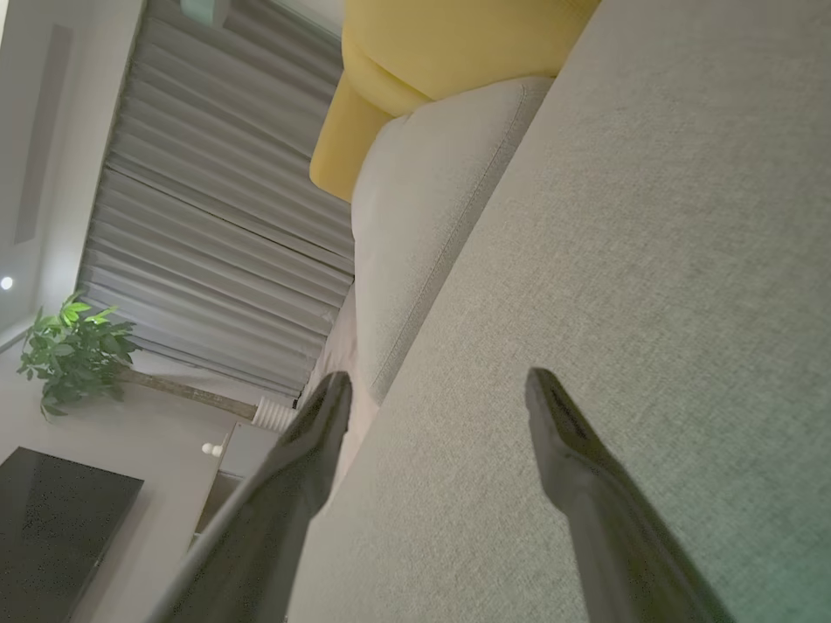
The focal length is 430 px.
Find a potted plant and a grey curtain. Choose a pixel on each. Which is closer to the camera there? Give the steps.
Potted plant: at (73, 350), depth ~ 281.8 cm
Grey curtain: at (222, 237), depth ~ 350.5 cm
Comparison: 281.8 < 350.5
Answer: potted plant
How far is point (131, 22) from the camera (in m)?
2.760
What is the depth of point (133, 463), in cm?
280.3
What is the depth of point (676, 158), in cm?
19.0
